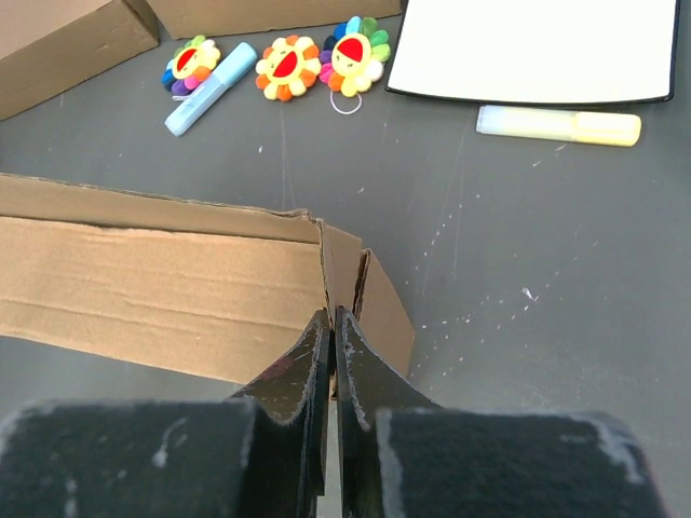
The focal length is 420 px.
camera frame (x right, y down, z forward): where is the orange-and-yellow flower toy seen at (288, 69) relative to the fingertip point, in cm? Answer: (-5.0, -20.4, 25.1)
